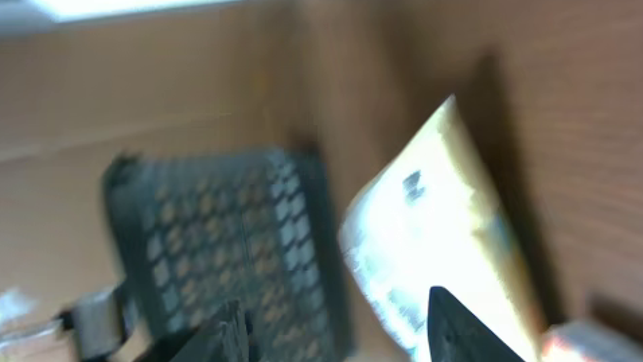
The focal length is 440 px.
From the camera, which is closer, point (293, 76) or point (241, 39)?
point (293, 76)

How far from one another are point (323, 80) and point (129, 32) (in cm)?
55.6

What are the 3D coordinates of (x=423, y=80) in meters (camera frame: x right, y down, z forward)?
(0.072, -0.071, 0.306)

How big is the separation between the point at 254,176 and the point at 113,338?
0.318 metres

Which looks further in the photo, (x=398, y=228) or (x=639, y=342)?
(x=398, y=228)

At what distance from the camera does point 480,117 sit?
256 millimetres

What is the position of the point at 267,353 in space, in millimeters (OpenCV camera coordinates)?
(-76, 242, 621)

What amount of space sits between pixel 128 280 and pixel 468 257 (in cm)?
41.7

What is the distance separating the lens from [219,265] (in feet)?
1.859

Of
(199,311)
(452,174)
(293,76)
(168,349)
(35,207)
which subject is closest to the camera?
(452,174)

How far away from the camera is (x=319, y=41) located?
499 millimetres

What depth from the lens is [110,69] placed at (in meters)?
0.868

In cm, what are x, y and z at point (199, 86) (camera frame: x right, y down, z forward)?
(-25.7, -20.0, 91.8)

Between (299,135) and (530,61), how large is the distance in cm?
51.4

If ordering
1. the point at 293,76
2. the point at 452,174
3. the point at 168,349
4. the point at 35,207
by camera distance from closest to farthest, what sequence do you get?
the point at 452,174 → the point at 168,349 → the point at 293,76 → the point at 35,207

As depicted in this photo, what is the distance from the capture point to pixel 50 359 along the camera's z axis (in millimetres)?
907

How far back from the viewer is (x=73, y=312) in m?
0.307

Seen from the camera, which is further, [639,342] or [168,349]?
[168,349]

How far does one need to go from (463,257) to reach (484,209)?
2.9 cm

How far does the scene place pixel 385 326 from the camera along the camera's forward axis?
20.45 inches

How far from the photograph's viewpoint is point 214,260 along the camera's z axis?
56.3cm

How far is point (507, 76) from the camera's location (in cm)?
22.7

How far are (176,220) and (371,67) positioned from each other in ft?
1.025
